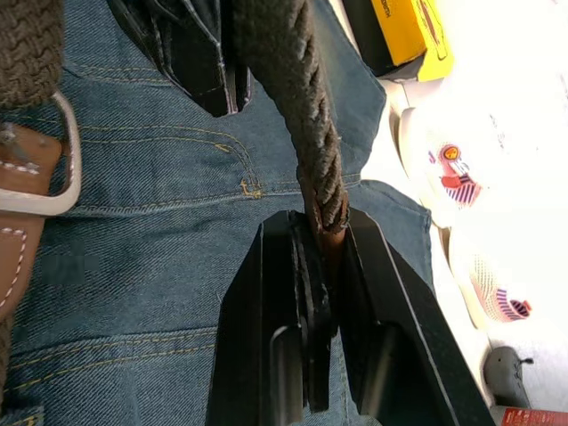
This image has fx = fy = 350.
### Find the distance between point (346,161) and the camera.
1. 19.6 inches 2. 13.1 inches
2. 13.1 inches

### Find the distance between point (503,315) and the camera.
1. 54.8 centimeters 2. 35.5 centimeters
1. 54.8 centimeters

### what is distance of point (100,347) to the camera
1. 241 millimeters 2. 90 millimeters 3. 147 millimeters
3. 147 millimeters

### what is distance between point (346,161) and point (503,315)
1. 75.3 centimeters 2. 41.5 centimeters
2. 41.5 centimeters

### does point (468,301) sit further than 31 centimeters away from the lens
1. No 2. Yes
2. Yes

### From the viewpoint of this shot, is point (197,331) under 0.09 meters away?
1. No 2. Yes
1. No

